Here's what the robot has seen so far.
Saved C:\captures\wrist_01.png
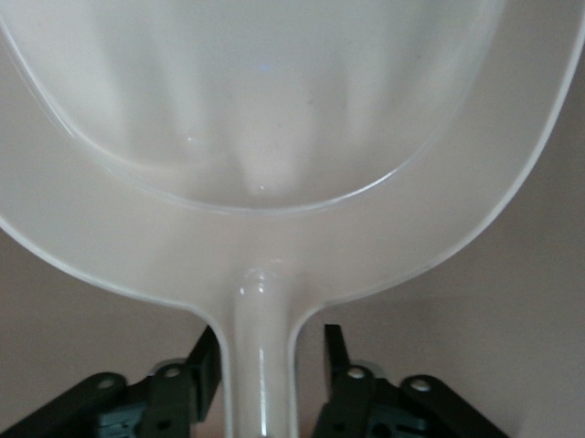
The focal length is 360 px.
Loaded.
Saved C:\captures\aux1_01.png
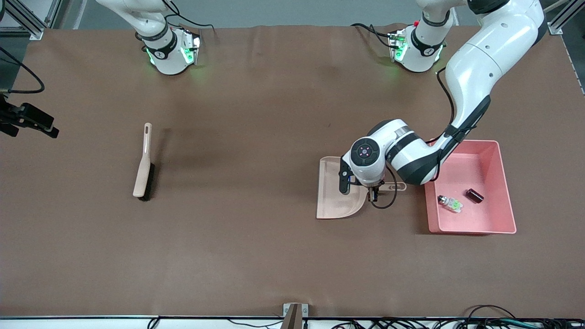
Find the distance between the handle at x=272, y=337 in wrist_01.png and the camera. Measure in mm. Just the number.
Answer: 141
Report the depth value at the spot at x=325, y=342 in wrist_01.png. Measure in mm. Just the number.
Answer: 145
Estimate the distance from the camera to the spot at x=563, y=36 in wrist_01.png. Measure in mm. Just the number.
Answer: 128
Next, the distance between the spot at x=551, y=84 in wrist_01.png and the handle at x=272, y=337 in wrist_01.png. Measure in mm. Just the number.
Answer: 144
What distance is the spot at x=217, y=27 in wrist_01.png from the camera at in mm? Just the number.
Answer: 145
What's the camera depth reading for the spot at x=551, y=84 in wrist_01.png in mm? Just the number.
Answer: 132
